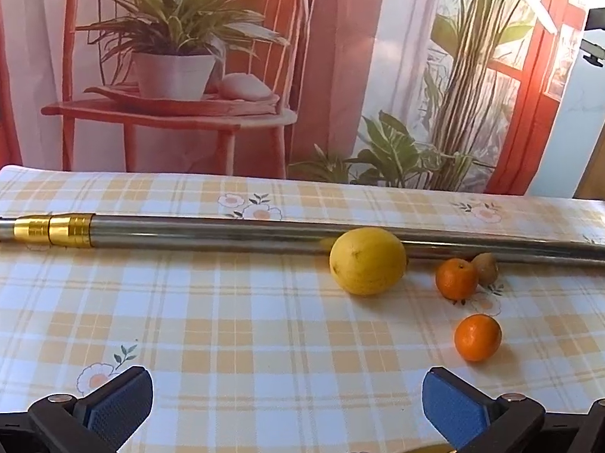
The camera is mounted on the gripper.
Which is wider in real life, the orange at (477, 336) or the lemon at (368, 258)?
The lemon
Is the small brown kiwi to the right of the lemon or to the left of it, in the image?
Right
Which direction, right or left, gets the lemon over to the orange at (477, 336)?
Right
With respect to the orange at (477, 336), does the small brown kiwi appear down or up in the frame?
Up
